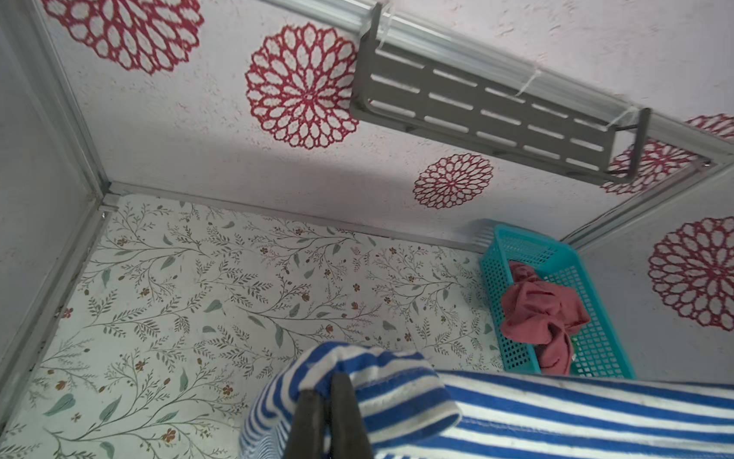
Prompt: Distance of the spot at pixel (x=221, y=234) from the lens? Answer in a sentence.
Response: The distance from the camera to the spot at pixel (x=221, y=234) comes out to 0.56 m.

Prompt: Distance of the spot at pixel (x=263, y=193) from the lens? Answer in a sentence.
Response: The distance from the camera to the spot at pixel (x=263, y=193) comes out to 0.62 m.

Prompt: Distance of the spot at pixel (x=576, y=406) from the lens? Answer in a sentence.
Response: The distance from the camera to the spot at pixel (x=576, y=406) comes out to 0.16 m.

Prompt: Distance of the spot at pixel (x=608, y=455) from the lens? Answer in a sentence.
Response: The distance from the camera to the spot at pixel (x=608, y=455) comes out to 0.17 m.

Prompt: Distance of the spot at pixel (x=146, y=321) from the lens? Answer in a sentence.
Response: The distance from the camera to the spot at pixel (x=146, y=321) comes out to 0.43 m.

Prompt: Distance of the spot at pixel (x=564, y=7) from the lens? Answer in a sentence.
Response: The distance from the camera to the spot at pixel (x=564, y=7) comes out to 0.40 m.

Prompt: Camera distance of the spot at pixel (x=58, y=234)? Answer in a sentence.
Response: In this image, the depth of the spot at pixel (x=58, y=234) is roughly 0.45 m.

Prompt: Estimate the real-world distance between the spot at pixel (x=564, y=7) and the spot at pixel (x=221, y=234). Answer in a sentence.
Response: The 3D distance between the spot at pixel (x=564, y=7) and the spot at pixel (x=221, y=234) comes to 0.63 m.

